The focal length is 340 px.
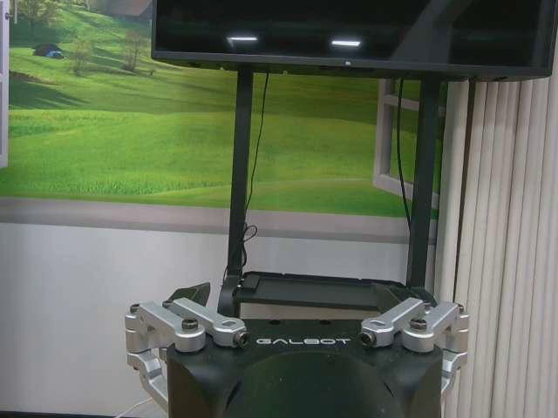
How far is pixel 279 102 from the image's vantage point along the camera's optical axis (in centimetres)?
106.8

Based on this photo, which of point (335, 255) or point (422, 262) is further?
point (335, 255)

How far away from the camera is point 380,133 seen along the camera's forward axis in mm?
1076

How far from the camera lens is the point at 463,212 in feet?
3.164

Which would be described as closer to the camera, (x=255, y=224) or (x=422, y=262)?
(x=422, y=262)

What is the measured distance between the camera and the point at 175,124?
1.072 meters

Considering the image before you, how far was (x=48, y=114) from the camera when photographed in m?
1.067

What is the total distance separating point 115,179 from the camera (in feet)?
3.546

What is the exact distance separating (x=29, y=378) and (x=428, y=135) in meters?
1.472

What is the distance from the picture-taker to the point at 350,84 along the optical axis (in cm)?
106.5

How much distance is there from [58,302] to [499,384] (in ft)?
4.504

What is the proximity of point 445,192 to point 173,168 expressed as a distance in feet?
2.747

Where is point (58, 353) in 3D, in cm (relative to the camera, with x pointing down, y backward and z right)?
(47.2, -111.4, -71.6)

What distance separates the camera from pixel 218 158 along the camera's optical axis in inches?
42.47

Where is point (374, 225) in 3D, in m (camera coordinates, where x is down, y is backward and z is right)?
(0.043, -1.094, 0.319)

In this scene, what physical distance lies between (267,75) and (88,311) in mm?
953

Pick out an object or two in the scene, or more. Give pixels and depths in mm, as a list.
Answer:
- dark screen [349, 30]: 820 mm
